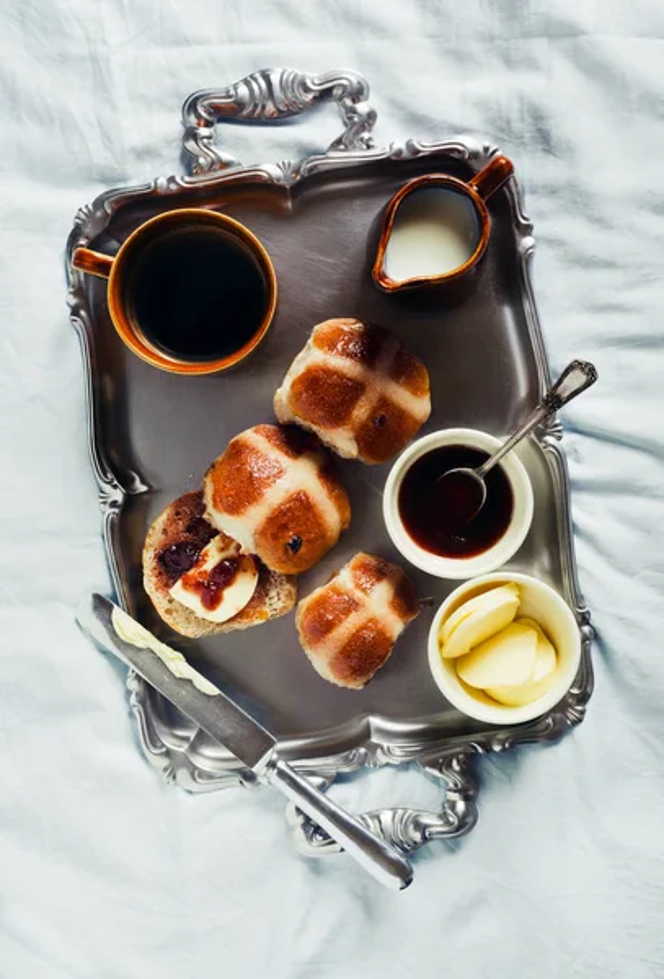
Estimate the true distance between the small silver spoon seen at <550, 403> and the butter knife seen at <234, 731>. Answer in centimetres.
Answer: 23.5 cm
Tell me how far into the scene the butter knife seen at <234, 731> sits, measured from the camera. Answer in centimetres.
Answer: 68.6 cm
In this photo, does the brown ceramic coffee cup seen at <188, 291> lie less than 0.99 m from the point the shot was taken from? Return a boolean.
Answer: True
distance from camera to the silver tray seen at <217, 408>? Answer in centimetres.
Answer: 69.7 cm
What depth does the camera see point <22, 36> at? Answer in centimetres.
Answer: 71.2 cm
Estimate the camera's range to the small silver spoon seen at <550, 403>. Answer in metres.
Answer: 0.634 m
